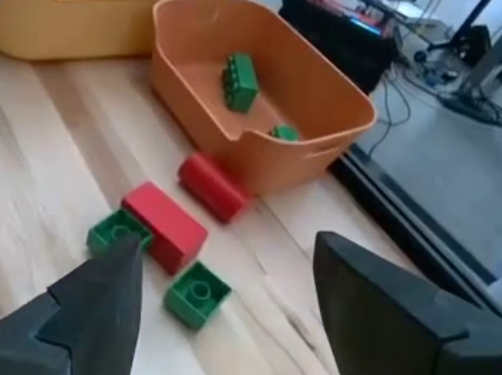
How far is the green block located at (198, 291) from me, looking through this camera? Use meters. Answer: 0.310 m.
What's the minimum gripper opening that fits around the green block located at (198, 291)? Use meters. Answer: 0.031 m.
